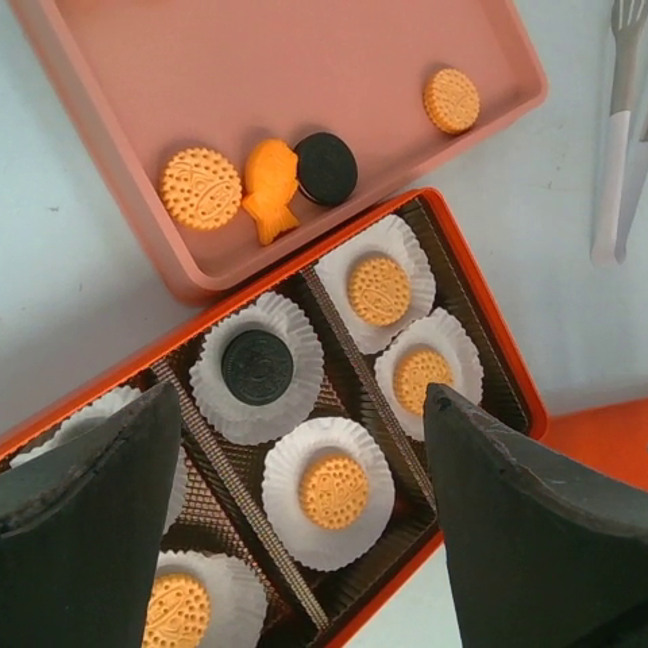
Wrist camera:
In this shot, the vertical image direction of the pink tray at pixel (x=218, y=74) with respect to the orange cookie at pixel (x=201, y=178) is up.
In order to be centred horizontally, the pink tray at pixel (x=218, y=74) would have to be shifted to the right.
